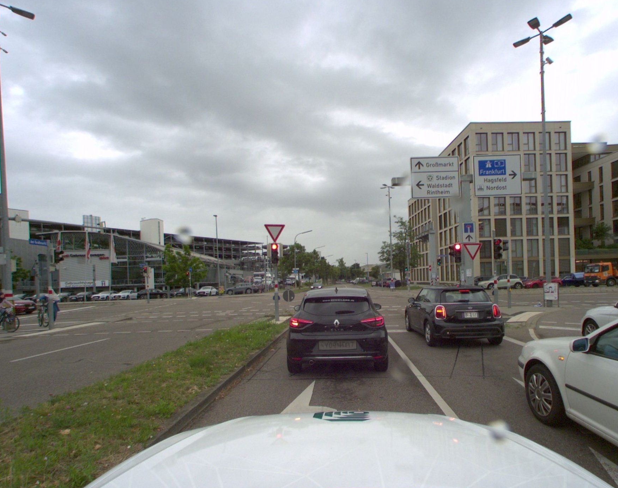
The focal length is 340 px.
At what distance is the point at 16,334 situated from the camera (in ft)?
44.0

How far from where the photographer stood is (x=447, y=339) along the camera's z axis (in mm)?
8225

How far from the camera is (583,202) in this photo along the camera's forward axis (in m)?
66.6

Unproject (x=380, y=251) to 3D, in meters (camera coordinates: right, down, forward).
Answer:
(12.26, 1.30, 56.82)

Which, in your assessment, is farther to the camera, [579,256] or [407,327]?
[579,256]

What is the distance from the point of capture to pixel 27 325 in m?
17.7

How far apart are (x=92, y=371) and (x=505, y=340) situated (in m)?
8.94

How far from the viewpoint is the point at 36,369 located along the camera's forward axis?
687cm

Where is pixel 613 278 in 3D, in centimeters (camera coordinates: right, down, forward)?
(3337, 370, 3462)

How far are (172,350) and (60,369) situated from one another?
81.6 inches

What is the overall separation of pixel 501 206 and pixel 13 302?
59.8 meters

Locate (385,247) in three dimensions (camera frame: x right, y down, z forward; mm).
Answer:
(12868, 732, 56502)

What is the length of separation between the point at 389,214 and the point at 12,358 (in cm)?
4251

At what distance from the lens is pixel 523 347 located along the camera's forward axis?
3.83 m

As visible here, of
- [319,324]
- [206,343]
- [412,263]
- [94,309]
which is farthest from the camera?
[412,263]

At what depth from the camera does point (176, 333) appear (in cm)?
1126

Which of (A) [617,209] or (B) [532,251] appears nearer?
(B) [532,251]

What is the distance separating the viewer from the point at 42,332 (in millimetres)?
13407

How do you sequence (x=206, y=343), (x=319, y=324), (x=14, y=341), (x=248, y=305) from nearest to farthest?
(x=319, y=324) < (x=206, y=343) < (x=14, y=341) < (x=248, y=305)

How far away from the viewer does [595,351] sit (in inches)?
110

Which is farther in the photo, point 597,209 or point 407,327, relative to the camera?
point 597,209

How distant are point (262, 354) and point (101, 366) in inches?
121

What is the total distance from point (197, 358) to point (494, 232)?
190ft
